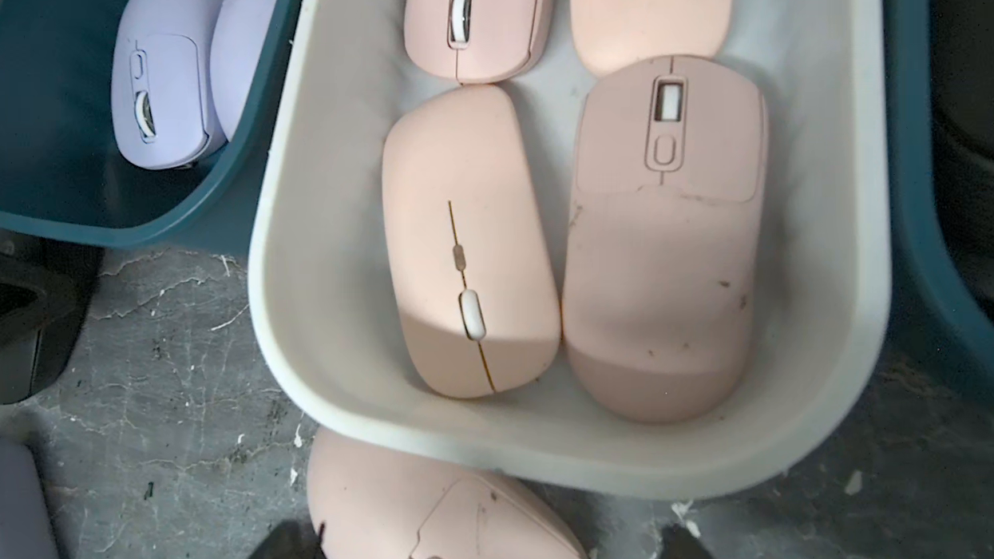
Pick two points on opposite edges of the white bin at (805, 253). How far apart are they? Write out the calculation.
Real size ≈ 16.0 cm
Opposite edges: (275, 130), (885, 130)
Apparent size = 885 − 275 = 610 px
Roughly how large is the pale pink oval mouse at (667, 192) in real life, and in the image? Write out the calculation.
Real size ≈ 10.2 cm
Opposite edges: (648, 421), (679, 57)
Apparent size = √((679 − 648)² + (421 − 57)²) = 365 px
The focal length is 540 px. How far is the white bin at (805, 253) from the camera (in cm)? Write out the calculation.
Depth = focal length × real size ÷ apparent size = 540 × 16.0 ÷ 610 = 14.2 cm
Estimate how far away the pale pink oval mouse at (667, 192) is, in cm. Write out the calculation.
Depth = focal length × real size ÷ apparent size = 540 × 10.2 ÷ 365 = 15.1 cm
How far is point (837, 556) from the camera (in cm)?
15.4
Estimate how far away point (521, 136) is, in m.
0.193
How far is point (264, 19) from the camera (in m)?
0.218
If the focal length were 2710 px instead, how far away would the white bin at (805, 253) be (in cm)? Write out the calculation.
Depth = focal length × real size ÷ apparent size = 2710 × 16.0 ÷ 610 = 71.1 cm
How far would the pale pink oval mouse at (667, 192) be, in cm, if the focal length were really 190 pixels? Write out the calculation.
Depth = focal length × real size ÷ apparent size = 190 × 10.2 ÷ 365 = 5.3 cm
